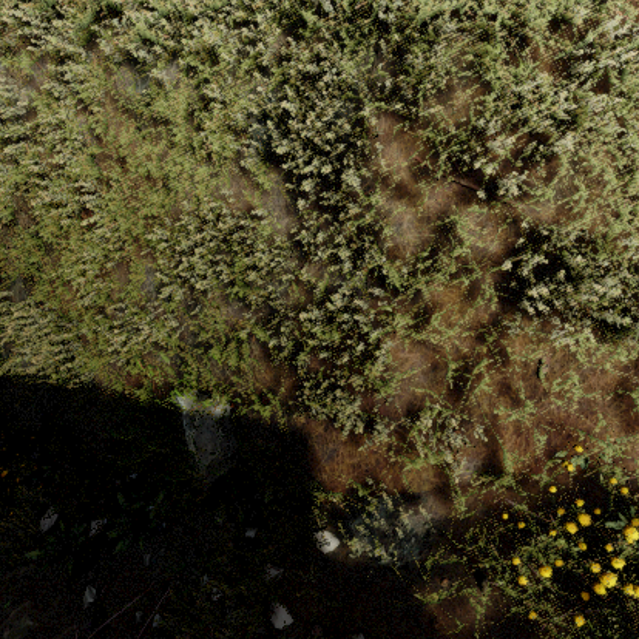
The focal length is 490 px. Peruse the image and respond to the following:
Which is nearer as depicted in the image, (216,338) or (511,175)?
(511,175)

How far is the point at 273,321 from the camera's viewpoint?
258 centimetres

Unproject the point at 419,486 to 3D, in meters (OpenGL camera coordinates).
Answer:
(0.48, -0.84, -2.58)

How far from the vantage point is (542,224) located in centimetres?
240

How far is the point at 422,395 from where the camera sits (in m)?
2.56

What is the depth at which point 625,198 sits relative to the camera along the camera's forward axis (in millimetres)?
2324

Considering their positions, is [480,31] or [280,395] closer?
[480,31]

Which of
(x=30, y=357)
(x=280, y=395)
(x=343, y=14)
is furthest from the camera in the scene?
(x=30, y=357)

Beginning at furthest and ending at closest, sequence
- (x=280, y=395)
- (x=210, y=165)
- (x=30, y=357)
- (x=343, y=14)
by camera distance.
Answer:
(x=30, y=357) > (x=280, y=395) > (x=210, y=165) > (x=343, y=14)

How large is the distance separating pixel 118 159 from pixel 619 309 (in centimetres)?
270

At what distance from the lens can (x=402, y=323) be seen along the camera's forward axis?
2490 mm

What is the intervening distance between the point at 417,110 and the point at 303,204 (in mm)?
690

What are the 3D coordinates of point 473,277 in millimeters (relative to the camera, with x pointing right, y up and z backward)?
(716, 207, -2437)

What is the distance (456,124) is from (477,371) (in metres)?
1.15

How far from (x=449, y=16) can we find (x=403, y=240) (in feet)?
3.33

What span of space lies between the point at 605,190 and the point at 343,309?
4.22ft

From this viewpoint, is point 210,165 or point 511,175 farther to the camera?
point 210,165

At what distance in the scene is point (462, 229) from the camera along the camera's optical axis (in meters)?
2.46

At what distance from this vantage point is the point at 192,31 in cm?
235

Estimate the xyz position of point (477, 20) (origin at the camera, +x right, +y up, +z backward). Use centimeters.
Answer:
(66, 128, -215)

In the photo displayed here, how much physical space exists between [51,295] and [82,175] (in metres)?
0.84

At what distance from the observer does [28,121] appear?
2.83 metres

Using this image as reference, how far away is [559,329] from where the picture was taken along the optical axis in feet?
8.07
